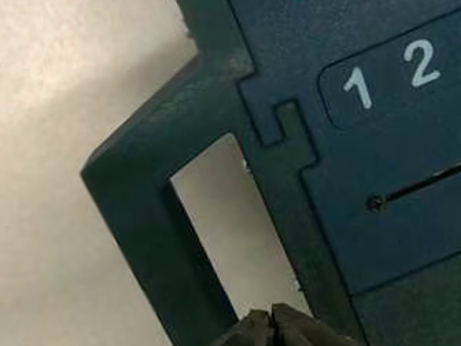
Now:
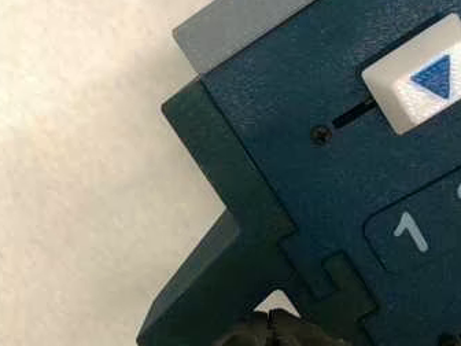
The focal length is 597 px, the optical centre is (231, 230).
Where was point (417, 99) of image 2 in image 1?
moved
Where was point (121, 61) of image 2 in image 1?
out of view
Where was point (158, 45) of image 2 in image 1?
out of view
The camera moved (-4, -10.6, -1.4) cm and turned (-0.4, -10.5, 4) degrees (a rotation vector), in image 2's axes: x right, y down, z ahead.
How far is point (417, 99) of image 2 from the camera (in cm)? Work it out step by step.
Match in image 1: it moved, so can't triangulate
Depth ~ 11.4 cm
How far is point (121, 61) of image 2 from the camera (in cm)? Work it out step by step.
Match in image 1: out of view, so can't triangulate
Depth ~ 19.4 cm
